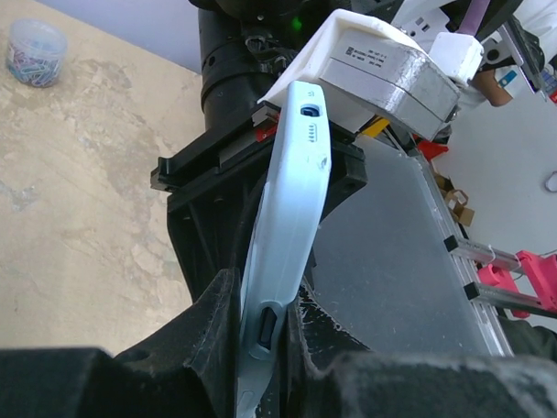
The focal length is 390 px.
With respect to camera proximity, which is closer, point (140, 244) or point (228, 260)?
point (228, 260)

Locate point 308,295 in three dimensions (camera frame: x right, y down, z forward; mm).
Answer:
(8, 25, 112)

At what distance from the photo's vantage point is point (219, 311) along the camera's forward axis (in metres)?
0.10

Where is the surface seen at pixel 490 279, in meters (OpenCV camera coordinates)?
(0.474, 0.157, 0.865)

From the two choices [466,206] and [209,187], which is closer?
[209,187]

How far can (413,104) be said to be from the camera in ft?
0.48

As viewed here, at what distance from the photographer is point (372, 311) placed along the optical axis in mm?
596

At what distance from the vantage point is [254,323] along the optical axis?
0.341 ft

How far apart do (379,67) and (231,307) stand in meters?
0.10

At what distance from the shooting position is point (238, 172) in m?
0.19

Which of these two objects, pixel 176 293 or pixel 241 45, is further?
pixel 176 293

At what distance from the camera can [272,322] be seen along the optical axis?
0.10 m

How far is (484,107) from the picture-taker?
295.7 cm

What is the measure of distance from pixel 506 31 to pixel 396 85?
2.123 ft

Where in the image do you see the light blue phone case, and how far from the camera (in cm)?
(294, 198), 8.9 cm

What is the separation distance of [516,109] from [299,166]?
3.25 m

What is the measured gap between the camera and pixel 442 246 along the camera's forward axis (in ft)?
2.77

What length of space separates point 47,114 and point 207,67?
0.35m
